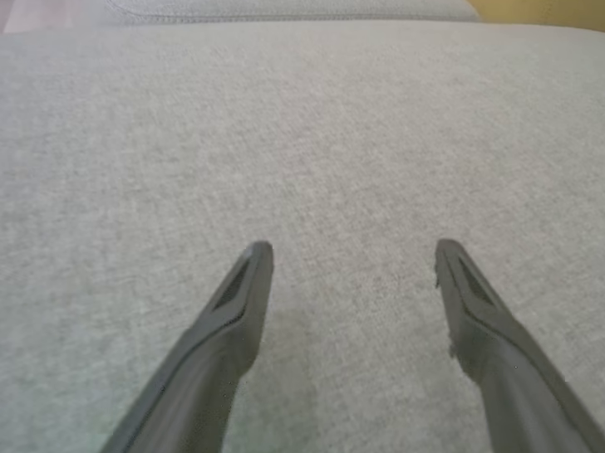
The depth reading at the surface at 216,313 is 8 centimetres.
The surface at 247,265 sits 10 centimetres from the camera.
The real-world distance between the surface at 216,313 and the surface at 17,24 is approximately 160 centimetres.
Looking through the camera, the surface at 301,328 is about 11 centimetres away.
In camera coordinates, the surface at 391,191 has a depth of 15 centimetres.
